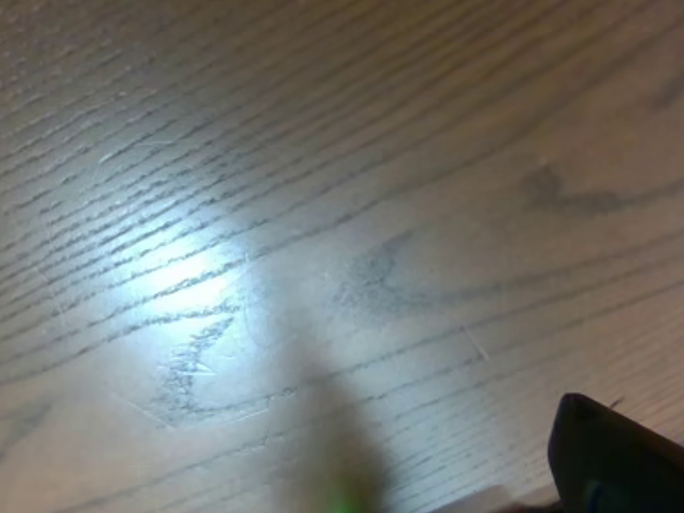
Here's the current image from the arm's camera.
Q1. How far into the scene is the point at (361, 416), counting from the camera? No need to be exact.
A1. ~265 mm

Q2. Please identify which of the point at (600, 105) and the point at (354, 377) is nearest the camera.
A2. the point at (600, 105)

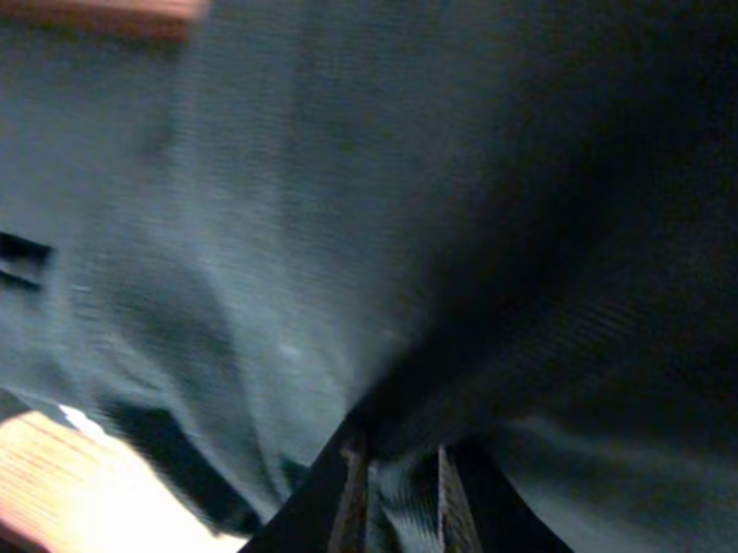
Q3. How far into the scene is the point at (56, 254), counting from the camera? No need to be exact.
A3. ~141 mm

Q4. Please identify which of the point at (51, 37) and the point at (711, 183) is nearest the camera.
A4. the point at (711, 183)

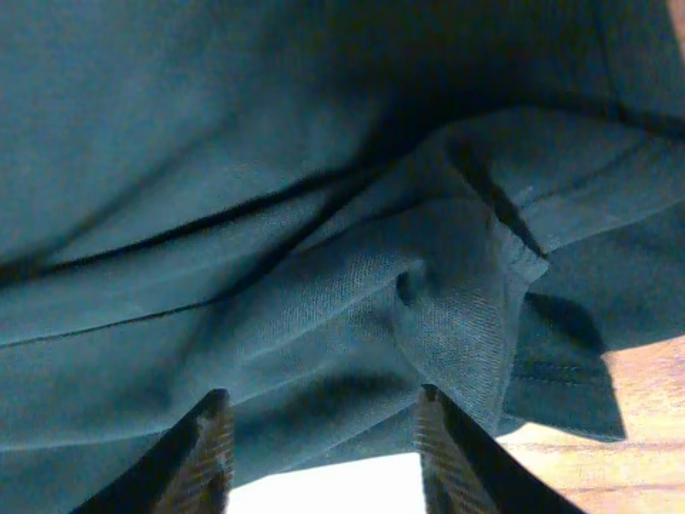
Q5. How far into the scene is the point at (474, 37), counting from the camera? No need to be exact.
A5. ~138 mm

